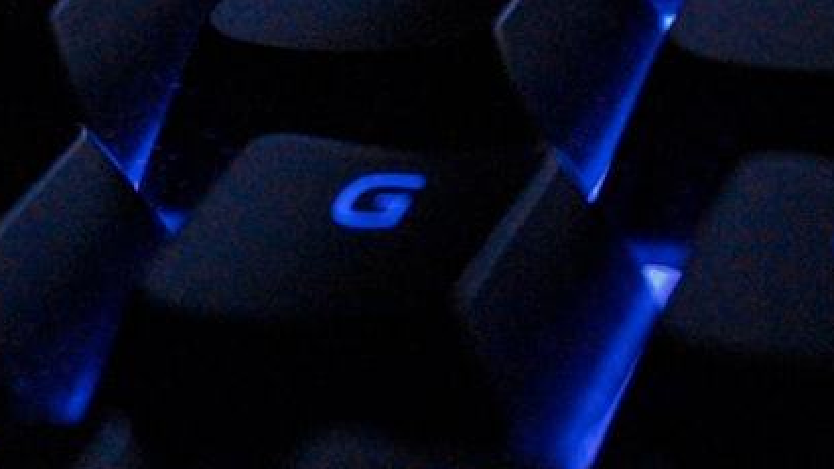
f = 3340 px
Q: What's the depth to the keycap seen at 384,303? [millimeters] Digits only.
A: 113
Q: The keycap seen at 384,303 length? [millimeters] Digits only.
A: 18
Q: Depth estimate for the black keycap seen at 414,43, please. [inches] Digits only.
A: 5.0
